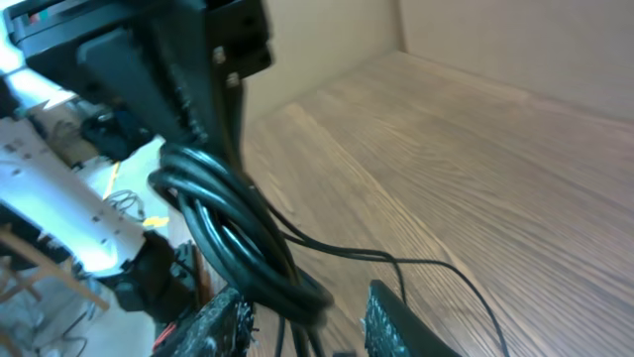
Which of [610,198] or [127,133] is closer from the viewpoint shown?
[610,198]

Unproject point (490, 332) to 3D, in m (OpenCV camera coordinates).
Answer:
(0.199, 0.176, 0.359)

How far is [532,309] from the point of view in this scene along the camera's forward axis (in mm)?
362

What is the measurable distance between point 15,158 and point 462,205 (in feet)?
1.833

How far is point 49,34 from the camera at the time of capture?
0.397 feet

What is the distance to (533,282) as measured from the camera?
1.259 ft

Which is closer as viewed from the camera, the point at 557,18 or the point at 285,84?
the point at 557,18

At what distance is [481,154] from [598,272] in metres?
0.254

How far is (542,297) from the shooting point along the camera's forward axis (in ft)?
1.206

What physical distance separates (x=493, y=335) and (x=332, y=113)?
0.634 metres

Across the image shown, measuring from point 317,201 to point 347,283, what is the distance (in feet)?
0.628

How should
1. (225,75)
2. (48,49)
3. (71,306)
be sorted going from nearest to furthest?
(48,49) → (225,75) → (71,306)

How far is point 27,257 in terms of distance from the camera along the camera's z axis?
159.8cm

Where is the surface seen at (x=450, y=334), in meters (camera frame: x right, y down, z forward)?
(0.158, 0.183, 0.370)

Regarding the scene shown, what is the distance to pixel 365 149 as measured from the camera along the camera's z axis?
2.279ft

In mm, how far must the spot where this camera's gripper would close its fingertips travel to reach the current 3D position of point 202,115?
79

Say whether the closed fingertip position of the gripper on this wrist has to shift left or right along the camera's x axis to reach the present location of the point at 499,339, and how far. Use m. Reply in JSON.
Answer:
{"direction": "right", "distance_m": 0.205}

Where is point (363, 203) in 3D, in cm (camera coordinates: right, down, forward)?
(8.7, 4.8, 57.5)

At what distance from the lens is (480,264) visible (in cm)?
42.2

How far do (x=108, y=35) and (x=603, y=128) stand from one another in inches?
27.12

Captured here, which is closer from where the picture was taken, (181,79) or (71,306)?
(181,79)

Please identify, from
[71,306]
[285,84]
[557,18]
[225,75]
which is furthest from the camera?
[71,306]

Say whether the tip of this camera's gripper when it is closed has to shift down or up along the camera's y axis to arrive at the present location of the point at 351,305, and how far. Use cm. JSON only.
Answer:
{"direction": "down", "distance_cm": 14.1}

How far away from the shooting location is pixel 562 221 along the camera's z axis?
42.9 centimetres

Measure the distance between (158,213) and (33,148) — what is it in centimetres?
214.5

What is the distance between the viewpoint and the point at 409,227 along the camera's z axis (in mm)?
503

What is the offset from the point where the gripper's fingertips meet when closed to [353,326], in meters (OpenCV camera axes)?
(0.051, 0.160, 0.321)
